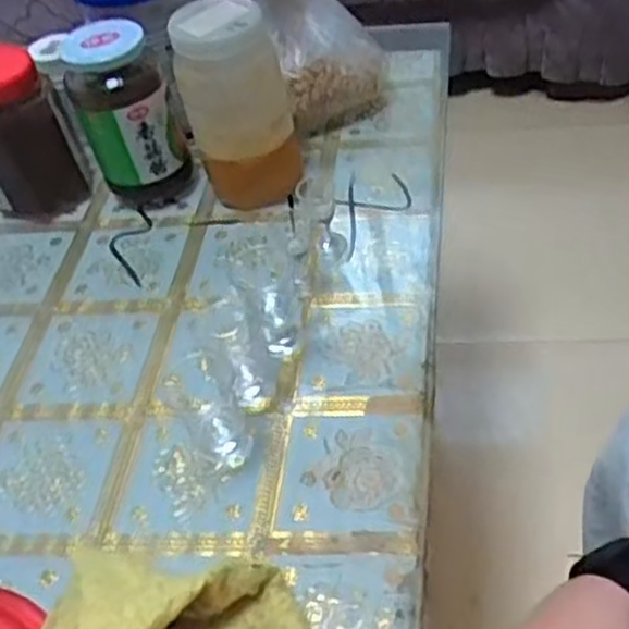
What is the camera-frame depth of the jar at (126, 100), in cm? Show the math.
Edge pixels: (89, 23), (164, 203)
True size across the view ~ 16.6 cm
Size in the image = sqrt((164 - 89)**2 + (203 - 23)**2) = 195 px
Focal length ~ 830 px
Distance = focal length * true size / size in the image = 830 * 16.6 / 195 = 70.7 cm
